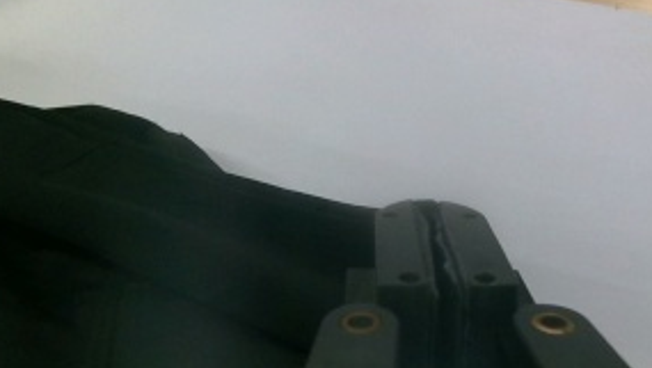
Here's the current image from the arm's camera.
How much distance lies between pixel [101, 74] and the cloth at pixel [69, 238], point to point?
Answer:
About 14.5 cm.
How much distance lies between pixel [589, 19] and pixel [218, 67], point to point?
Answer:
About 22.0 cm.
How much distance lies between pixel [188, 179] and pixel [387, 124], point to point?
Answer:
About 9.8 cm.
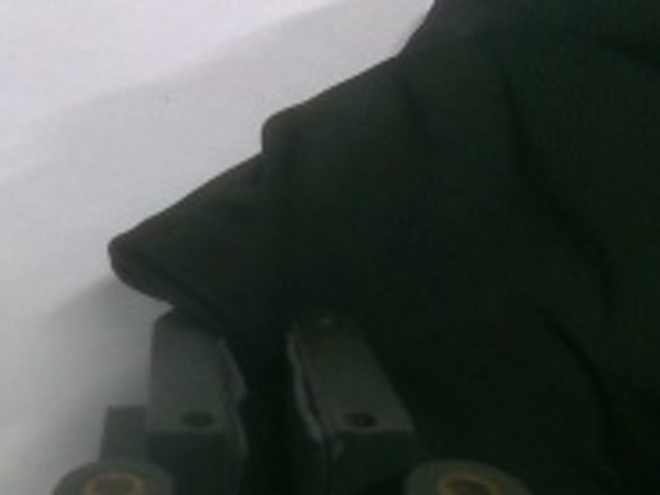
How much distance lies between pixel [95, 102] and the cloth at pixel [417, 249], point to point?
Answer:
About 5.6 cm.
How much distance lies between pixel [127, 378] and pixel [633, 181], point to point?
Answer:
About 10.5 cm.
How much distance lies between pixel [170, 87] and pixel [643, 44], point to point?
Answer:
About 10.0 cm.
